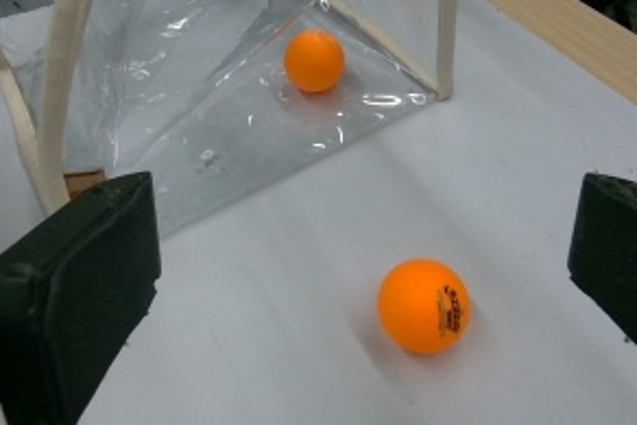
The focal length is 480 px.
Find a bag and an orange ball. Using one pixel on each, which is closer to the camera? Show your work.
Bag: at (136, 5), depth: about 39.7 cm
Orange ball: at (422, 301), depth: about 19.3 cm
Depths: 19.3 < 39.7
Closer: orange ball
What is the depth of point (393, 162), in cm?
28.6
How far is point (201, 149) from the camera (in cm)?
29.6
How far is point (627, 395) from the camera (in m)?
0.200
